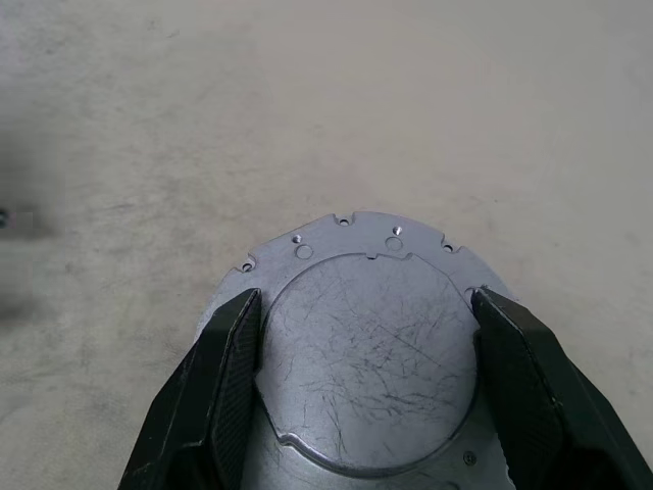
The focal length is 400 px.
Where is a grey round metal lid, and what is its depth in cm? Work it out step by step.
Position in the image: (365, 380)
Opposite edges: (229, 272), (473, 398)
Size in pixels = sqrt((473 - 229)^2 + (398 - 272)^2) = 275 px
Actual size ≈ 6.7 cm
Depth = focal length * actual size / size in pixels = 400 * 6.7 / 275 = 9.7 cm
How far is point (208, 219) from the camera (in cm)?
13.7
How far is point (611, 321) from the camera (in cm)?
12.2
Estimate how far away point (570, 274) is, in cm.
12.9
